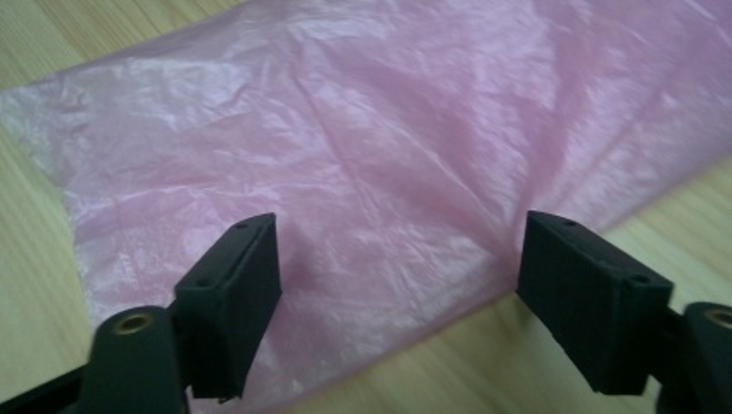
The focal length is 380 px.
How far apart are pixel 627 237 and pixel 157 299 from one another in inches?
6.68

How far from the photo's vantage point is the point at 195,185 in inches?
5.84

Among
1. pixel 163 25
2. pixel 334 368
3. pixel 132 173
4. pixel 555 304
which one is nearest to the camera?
pixel 555 304

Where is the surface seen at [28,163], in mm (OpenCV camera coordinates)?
(-142, -18, 157)

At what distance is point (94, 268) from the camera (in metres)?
0.14

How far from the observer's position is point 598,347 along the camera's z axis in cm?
7.3

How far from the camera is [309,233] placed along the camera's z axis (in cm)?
13.9

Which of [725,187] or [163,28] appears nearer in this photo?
[725,187]

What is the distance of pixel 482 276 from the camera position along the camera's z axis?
0.437 feet

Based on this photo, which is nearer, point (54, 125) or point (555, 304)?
point (555, 304)

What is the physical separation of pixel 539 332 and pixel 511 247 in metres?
0.03

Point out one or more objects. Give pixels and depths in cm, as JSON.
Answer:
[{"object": "pink bag", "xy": [389, 147], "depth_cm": 14.8}]

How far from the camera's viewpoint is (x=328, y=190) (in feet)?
0.47

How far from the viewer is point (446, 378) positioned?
4.92 inches

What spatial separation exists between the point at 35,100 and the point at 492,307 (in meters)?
0.21

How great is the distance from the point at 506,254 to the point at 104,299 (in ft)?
0.48

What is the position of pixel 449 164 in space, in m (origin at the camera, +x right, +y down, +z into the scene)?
(0.032, -0.016, 0.144)

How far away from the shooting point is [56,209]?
15.0 centimetres
